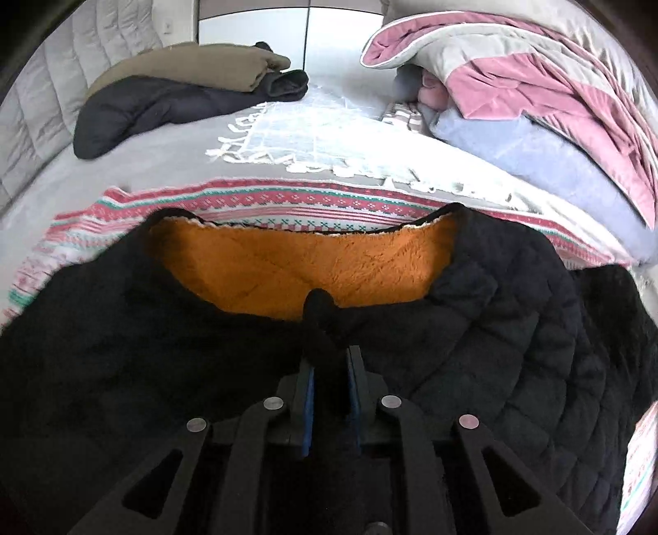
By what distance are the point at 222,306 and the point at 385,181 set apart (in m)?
0.22

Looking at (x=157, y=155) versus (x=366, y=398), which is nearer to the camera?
(x=366, y=398)

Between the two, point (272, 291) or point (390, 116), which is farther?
point (390, 116)

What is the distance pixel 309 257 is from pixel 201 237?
86 mm

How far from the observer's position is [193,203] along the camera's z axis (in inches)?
8.49

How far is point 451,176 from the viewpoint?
0.30 m

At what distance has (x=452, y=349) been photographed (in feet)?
0.43

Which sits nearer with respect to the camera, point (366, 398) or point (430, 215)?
point (366, 398)

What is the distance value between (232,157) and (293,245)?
180mm

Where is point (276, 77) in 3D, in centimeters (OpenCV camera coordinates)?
(-10.8, -42.0, 38.1)

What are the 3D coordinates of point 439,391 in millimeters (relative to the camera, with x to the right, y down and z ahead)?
(57, 56, 116)

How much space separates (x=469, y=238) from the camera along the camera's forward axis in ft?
0.54

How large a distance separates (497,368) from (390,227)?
5.39 inches

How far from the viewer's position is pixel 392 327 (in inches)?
5.55

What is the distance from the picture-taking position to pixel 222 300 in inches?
6.12

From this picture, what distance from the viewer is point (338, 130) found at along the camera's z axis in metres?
0.35

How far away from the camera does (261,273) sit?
0.17 m

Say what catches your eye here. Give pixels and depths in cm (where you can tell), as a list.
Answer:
- white fringed throw (321, 140): 32.1 cm
- dark folded garment (144, 107)
- black quilted jacket (494, 329): 14.0 cm
- patterned blanket (247, 202): 22.1 cm
